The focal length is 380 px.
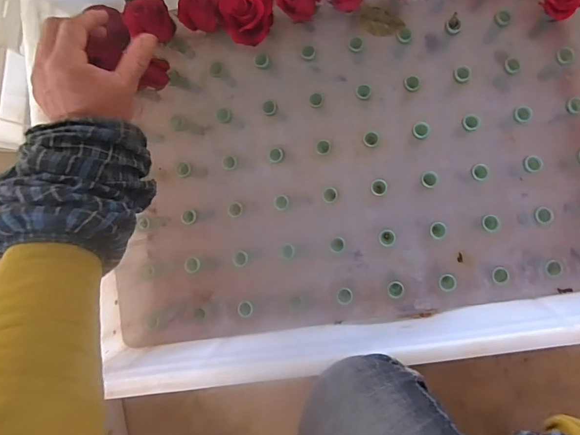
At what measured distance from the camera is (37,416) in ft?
0.86

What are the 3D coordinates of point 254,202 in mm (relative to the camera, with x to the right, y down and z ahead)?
(-43, -22, 511)

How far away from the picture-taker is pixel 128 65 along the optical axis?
13.53 inches

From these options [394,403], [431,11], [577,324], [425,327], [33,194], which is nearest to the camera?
[394,403]

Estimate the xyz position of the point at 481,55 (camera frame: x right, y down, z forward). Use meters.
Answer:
(0.252, -0.214, 0.457)

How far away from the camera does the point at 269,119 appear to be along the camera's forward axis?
513 mm

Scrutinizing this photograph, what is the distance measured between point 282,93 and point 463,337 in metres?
0.36

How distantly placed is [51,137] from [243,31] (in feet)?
0.71

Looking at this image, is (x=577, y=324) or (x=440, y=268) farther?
(x=440, y=268)

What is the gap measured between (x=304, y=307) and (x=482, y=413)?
409 millimetres

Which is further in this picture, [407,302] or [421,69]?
[421,69]

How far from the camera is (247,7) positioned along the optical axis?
399 millimetres

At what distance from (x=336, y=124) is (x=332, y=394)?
1.093 ft

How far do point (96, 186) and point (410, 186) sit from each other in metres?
0.34

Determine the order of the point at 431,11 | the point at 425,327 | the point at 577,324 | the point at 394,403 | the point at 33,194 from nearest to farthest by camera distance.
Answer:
the point at 394,403 → the point at 33,194 → the point at 577,324 → the point at 425,327 → the point at 431,11

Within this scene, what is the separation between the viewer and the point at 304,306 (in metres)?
0.45

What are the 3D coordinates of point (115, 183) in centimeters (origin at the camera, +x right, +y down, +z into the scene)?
(-14.3, -3.1, 34.1)

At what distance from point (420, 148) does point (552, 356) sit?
441 millimetres

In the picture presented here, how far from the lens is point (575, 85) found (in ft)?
1.36

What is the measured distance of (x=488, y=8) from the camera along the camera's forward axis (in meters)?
0.43

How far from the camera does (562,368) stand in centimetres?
62.0

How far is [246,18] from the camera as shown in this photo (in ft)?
1.33

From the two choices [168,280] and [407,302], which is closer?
[407,302]
